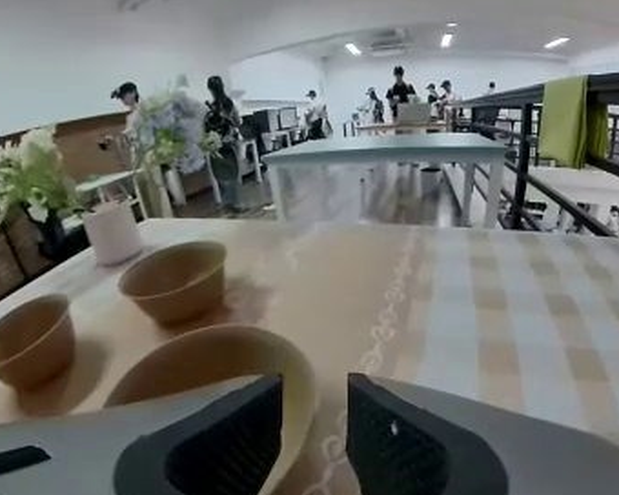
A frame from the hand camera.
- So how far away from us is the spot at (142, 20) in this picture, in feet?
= 8.2
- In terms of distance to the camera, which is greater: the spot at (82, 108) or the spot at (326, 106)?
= spot at (326, 106)
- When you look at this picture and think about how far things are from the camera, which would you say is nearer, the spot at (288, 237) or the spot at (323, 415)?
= spot at (323, 415)
